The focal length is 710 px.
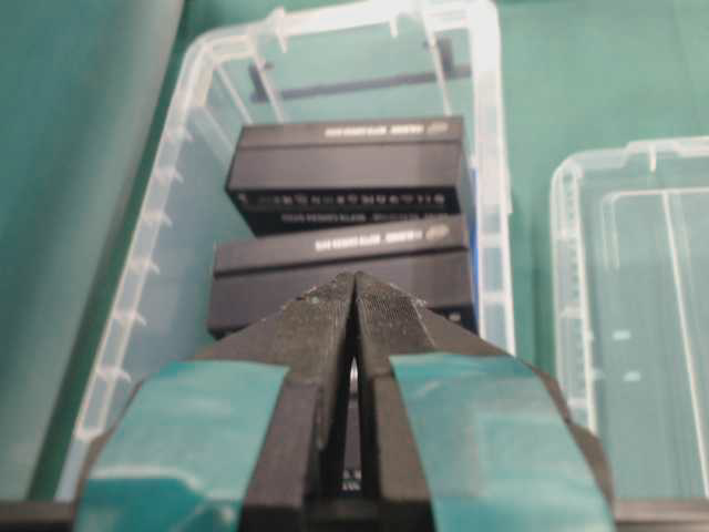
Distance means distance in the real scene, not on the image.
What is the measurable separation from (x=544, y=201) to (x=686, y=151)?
0.339 feet

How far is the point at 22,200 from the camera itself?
49.7 centimetres

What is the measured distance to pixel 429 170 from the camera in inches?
15.53

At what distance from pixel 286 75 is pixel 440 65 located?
9.8cm

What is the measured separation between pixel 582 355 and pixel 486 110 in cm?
17.6

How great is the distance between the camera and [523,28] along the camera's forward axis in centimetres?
60.6

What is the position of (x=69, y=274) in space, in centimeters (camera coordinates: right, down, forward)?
(-21.0, 1.0, 54.1)

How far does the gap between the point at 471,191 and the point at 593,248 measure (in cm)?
10.5

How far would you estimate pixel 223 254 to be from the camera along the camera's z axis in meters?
0.395

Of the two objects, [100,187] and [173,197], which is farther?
[100,187]

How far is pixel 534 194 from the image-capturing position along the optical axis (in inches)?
20.13

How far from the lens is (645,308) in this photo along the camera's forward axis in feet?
1.457

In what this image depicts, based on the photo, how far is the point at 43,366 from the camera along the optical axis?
52.2cm

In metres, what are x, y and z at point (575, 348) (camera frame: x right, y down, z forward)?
(0.146, 0.055, 0.440)

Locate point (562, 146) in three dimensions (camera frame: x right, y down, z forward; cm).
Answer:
(16.5, -8.6, 52.8)

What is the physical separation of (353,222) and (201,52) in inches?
5.49

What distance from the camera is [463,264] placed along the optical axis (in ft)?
1.182

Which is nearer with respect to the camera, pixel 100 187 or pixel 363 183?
pixel 363 183

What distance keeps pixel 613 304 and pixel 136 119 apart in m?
0.418

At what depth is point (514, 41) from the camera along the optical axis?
1.969ft
